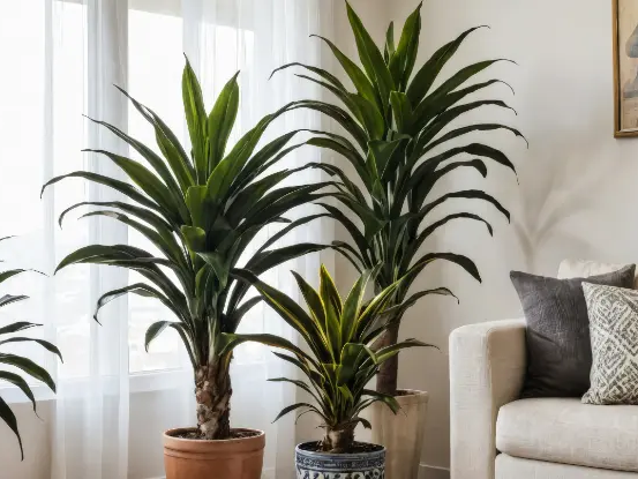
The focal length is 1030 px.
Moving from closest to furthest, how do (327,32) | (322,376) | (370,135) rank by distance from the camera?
(322,376)
(370,135)
(327,32)

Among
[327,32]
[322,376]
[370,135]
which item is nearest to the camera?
[322,376]

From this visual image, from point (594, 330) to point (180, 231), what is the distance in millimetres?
1404

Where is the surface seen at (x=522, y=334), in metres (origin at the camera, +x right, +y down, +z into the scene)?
(0.71, 0.33, 3.63)

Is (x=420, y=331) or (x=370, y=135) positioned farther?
(x=420, y=331)

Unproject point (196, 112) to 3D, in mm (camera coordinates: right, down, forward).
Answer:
(-396, -411, 3334)

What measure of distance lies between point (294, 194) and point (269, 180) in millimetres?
129

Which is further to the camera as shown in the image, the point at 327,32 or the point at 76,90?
the point at 327,32

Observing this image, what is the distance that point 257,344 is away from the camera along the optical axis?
4.37 m

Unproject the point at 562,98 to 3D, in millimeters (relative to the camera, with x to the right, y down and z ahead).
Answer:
(989, -572, 4218)

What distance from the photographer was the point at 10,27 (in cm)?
364

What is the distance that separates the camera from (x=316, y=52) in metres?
4.60

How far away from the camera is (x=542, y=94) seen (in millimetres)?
4279

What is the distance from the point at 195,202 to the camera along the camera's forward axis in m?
3.19

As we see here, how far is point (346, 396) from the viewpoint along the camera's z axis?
10.7ft

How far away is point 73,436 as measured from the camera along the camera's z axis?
3763 mm

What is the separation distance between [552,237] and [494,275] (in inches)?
12.6

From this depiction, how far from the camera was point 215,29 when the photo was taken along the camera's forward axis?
4203 mm

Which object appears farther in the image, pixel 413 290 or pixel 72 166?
pixel 413 290

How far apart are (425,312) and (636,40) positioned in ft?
4.95

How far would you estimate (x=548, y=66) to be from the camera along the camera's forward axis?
4.26m

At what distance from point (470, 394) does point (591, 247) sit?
99cm

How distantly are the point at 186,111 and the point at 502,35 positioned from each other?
1.68 m
